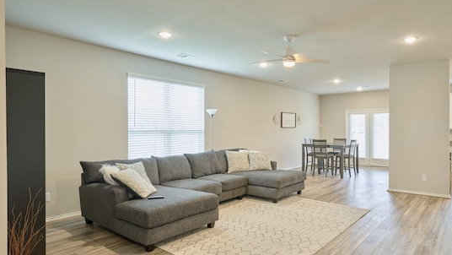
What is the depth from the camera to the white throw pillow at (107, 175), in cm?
358.5
